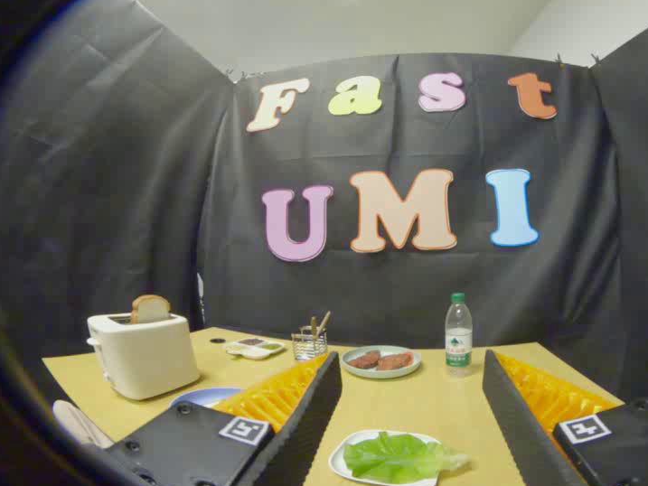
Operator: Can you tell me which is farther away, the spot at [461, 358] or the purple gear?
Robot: I can't find the purple gear in this picture.
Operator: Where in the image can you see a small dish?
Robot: [255, 347]
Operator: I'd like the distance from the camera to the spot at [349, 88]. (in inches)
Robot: I'd say 46.0 in.
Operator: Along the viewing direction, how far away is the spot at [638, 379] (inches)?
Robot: Somewhere near 17.4 in.
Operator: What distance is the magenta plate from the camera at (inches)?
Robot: I can't find the magenta plate in this picture.
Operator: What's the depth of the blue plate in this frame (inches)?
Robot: It's roughly 18.5 in from the lens.
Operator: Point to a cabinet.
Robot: I'd need a view that shows the cabinet, and this one doesn't.
